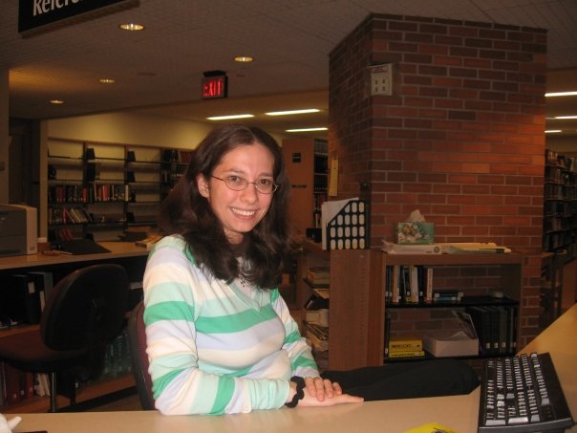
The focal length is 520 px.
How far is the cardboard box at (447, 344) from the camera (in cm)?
345.3
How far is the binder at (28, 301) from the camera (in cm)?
313.5
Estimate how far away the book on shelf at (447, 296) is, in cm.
358.7
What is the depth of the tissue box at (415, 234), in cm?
350.8
